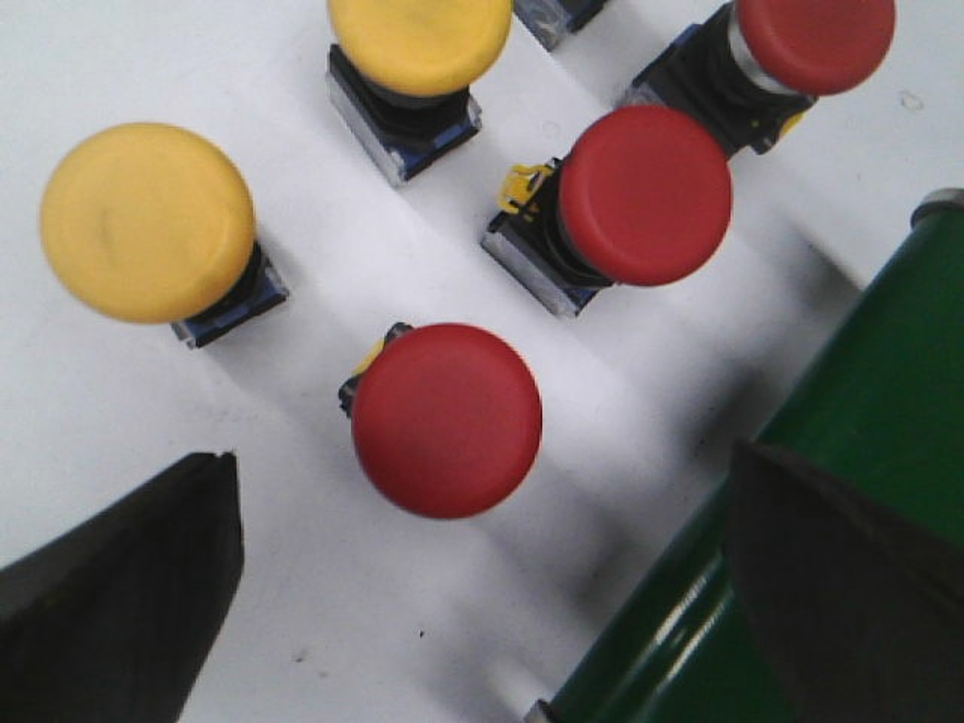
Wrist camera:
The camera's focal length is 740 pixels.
**Question:** In a NumPy image array indexed as img[row, col] with row 0 at the top, is the row index of the red button @ <446, 410> smaller than that of the yellow mushroom-head push button @ <407, 59>?
**Answer:** no

**Question:** Suppose you tipped the photo onto its side so its top edge faced right. Which of the red button @ <446, 410> or the yellow mushroom-head push button @ <407, 59> would sit nearer the right edge?
**Answer:** the yellow mushroom-head push button

